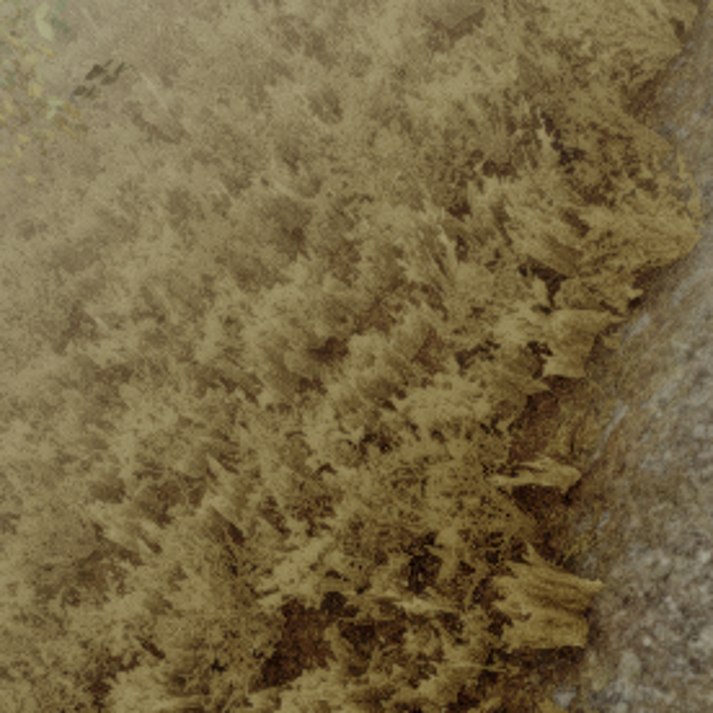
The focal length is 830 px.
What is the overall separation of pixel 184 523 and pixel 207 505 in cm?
17

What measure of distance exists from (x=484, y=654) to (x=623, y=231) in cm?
190

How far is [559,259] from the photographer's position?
13.6 ft

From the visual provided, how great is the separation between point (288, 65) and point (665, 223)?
144 inches

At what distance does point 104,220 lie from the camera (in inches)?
252

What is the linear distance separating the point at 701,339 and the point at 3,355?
15.6 ft

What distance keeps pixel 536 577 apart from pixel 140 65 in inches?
217

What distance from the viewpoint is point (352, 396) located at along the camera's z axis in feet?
14.8

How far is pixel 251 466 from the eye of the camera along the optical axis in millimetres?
4223

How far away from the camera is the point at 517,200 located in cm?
438

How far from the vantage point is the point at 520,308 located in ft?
13.1

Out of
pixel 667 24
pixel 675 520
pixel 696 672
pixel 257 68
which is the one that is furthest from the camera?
pixel 257 68

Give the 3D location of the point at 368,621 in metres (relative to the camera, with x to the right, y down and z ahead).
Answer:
(0.06, 1.31, 3.88)

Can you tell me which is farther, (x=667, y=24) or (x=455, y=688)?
(x=667, y=24)

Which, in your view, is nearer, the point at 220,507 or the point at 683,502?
the point at 683,502

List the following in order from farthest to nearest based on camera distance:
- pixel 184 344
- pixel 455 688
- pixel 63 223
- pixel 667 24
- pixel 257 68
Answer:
pixel 63 223, pixel 257 68, pixel 184 344, pixel 667 24, pixel 455 688

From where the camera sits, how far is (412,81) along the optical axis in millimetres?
5631

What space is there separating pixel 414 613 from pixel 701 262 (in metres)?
2.00

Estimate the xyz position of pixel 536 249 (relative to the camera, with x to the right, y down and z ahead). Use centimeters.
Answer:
(87, -47, 415)

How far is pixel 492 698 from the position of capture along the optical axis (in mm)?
3294

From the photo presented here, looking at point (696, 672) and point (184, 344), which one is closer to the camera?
point (696, 672)

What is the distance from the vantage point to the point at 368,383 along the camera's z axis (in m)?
4.49

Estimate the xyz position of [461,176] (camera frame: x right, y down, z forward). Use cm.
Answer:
(63, -99, 518)
